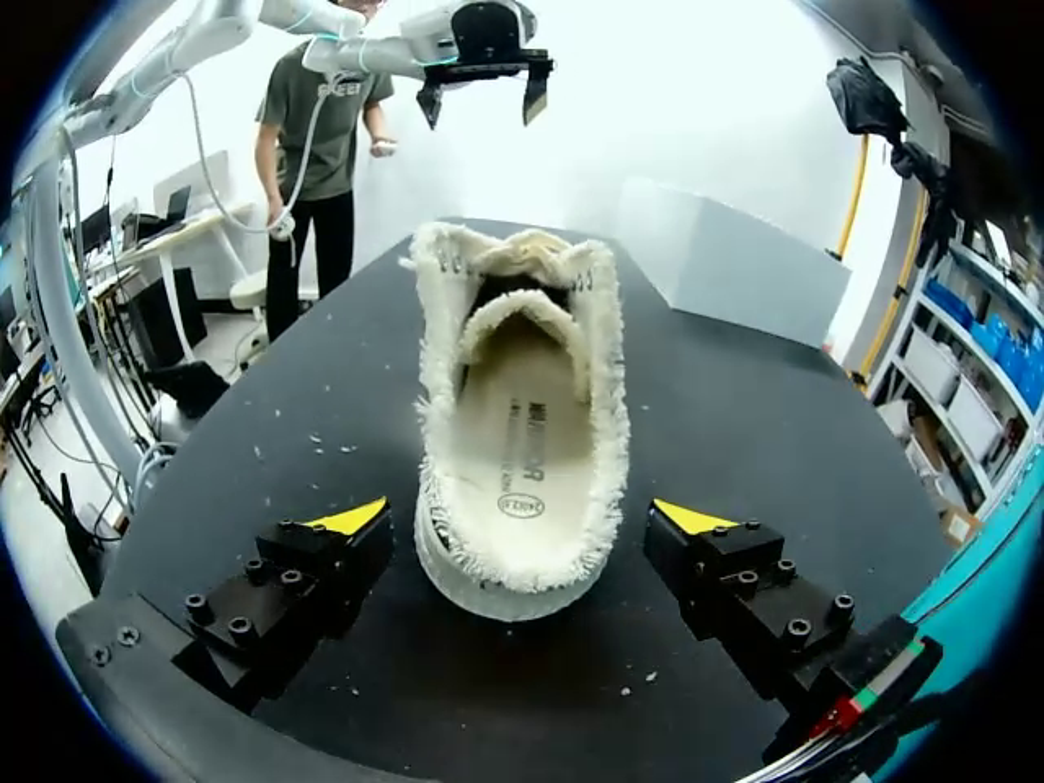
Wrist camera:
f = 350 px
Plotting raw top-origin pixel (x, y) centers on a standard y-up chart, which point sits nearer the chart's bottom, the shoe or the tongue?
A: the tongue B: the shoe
A
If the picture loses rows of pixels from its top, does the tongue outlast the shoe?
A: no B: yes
A
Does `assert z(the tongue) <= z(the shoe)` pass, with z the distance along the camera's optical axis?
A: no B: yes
A
